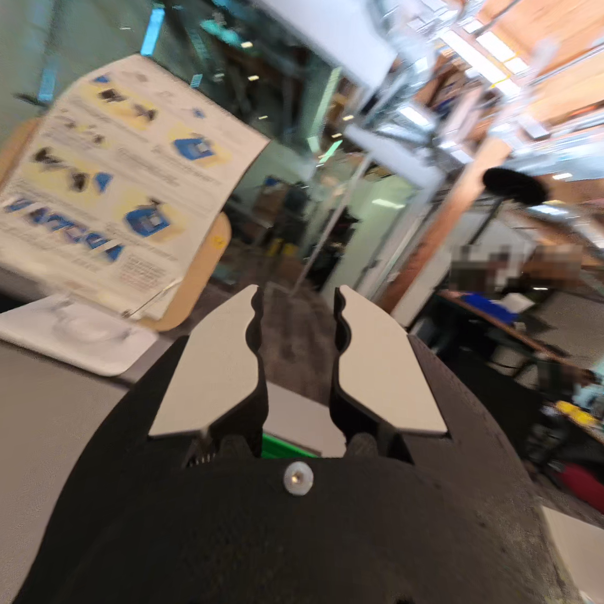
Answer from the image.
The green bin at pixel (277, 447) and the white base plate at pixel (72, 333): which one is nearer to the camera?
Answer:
That would be the green bin.
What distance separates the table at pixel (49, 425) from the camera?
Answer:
0.34 m.
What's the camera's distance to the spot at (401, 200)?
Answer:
About 4.12 m.
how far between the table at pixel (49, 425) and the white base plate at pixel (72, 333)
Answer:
Around 0.19 m.
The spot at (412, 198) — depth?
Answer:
3.91 m, roughly.
